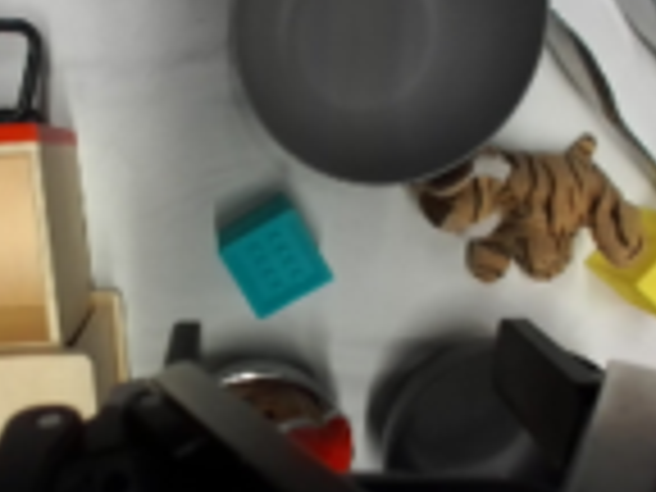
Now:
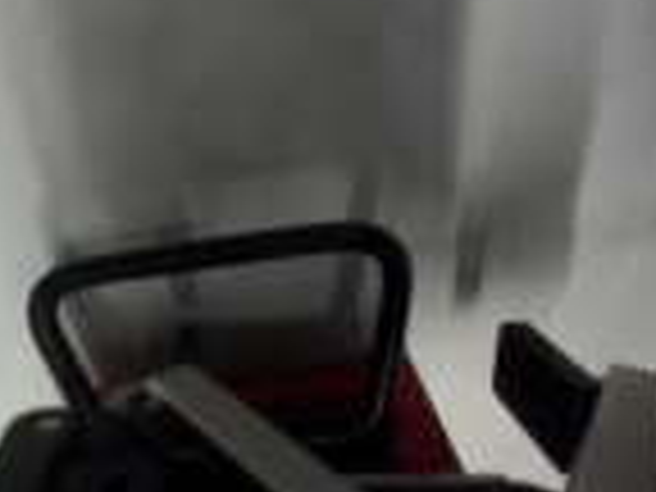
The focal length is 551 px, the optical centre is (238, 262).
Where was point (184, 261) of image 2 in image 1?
out of view
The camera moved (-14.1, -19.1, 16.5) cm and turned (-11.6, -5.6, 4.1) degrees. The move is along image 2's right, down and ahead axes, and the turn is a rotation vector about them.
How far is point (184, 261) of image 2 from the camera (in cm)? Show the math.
Same point in image 1: out of view, so can't triangulate
Depth ≈ 14.5 cm
